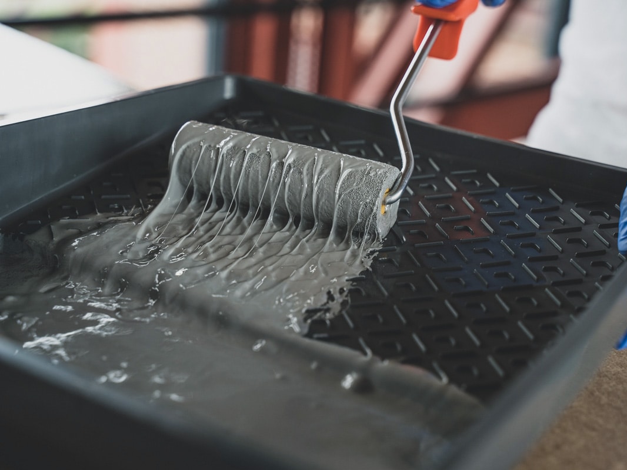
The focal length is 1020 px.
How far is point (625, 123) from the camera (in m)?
1.000
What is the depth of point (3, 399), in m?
0.519
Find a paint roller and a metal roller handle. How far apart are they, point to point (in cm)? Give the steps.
Paint roller: pixel (281, 180), depth ≈ 74.4 cm
Metal roller handle: pixel (399, 116), depth ≈ 77.4 cm
Offset in the image plane ≈ 10.1 cm
Depth offset = 77.4 − 74.4 = 3.0 cm
Total distance = √(offset in the image plane² + depth offset²) = √(10.1² + 3.0²) = 10.5 cm
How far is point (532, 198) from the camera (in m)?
0.777
